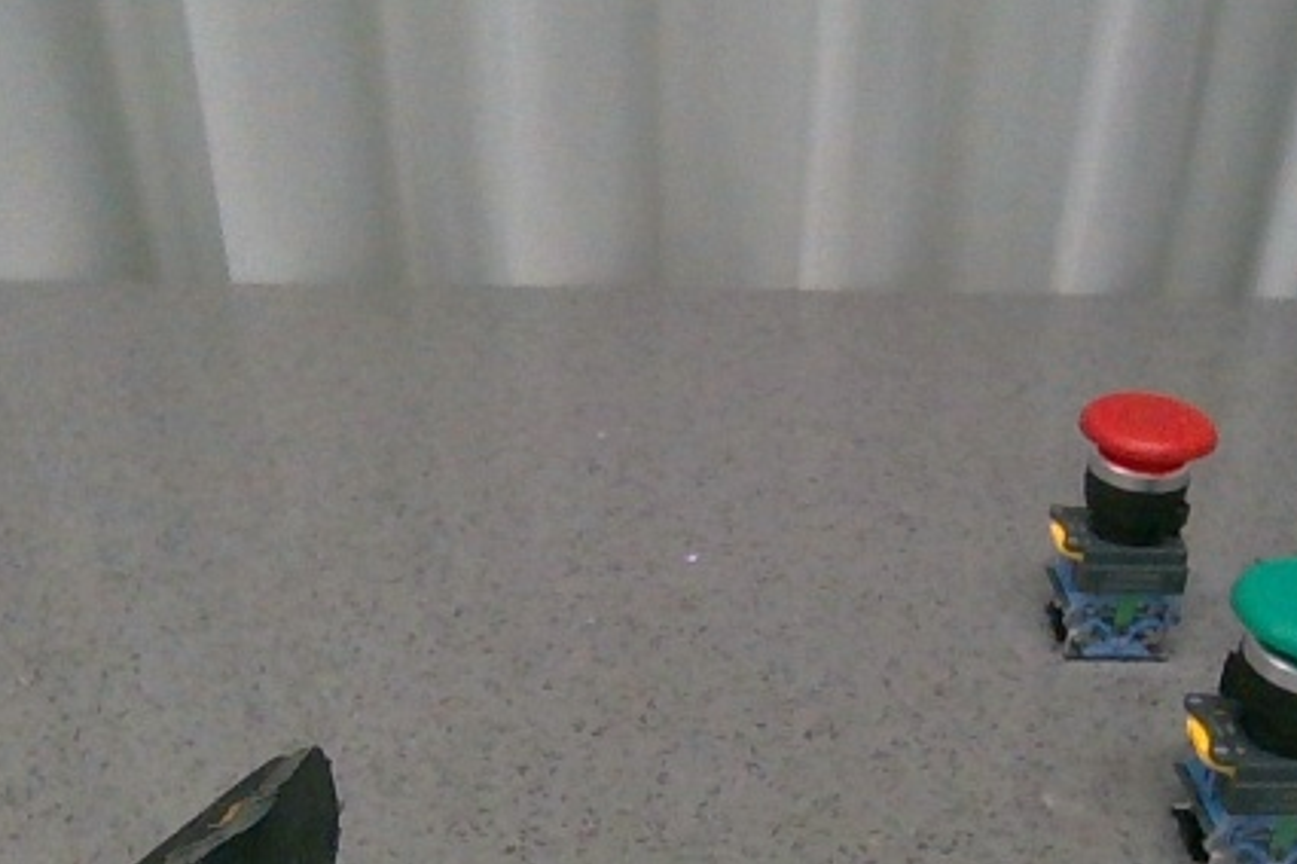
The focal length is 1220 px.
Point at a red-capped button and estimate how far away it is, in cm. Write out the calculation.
Pixel: (1145, 428)
Endpoints: (1084, 432), (1216, 432)
Size in pixels = 1216 - 1084 = 132 px
True size ≈ 3.6 cm
Distance = focal length × true size / size in pixels = 1220 × 3.6 / 132 = 33.3 cm
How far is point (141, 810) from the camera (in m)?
0.312
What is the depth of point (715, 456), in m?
0.495
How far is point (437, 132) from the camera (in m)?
0.656
